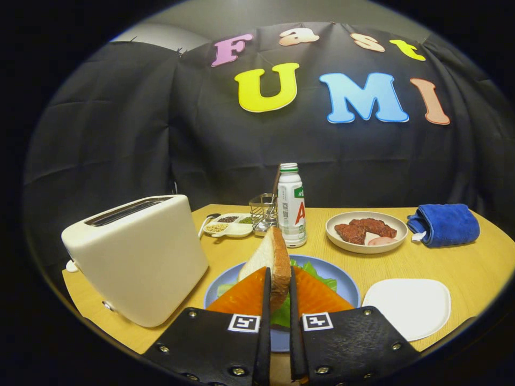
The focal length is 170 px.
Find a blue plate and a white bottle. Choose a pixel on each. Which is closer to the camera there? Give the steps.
Blue plate: at (328, 269), depth ≈ 24.4 cm
White bottle: at (290, 188), depth ≈ 34.8 cm
Comparison: 24.4 < 34.8
Closer: blue plate
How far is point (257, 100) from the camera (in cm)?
65.3
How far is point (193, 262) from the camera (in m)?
0.24
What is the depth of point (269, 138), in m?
0.68
